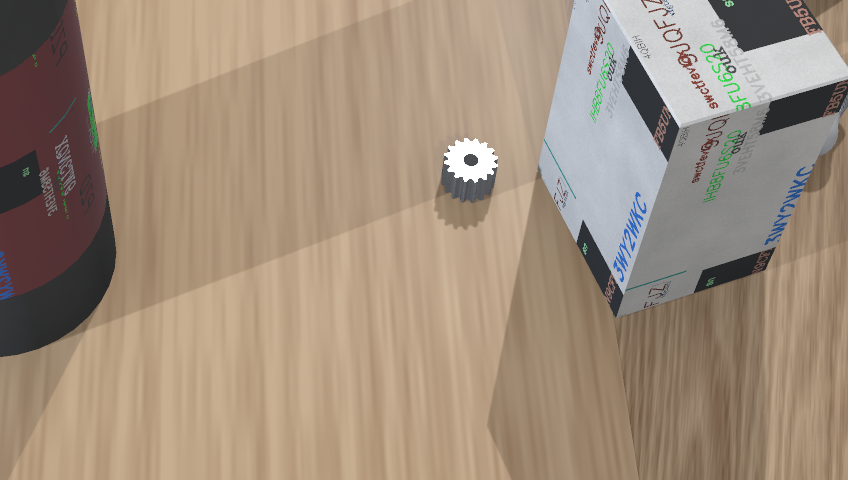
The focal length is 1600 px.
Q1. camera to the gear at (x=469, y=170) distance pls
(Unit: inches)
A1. ~25.2 inches

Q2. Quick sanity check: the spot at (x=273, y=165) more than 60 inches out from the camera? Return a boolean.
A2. false

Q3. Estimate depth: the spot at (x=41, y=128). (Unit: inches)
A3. ~19.9 inches

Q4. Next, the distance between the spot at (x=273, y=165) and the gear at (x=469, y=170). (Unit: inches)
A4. ~3.2 inches

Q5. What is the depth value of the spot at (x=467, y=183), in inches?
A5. ~25.1 inches

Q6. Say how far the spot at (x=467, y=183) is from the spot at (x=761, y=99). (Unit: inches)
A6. ~5.8 inches

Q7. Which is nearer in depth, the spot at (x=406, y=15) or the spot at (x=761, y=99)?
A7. the spot at (x=761, y=99)

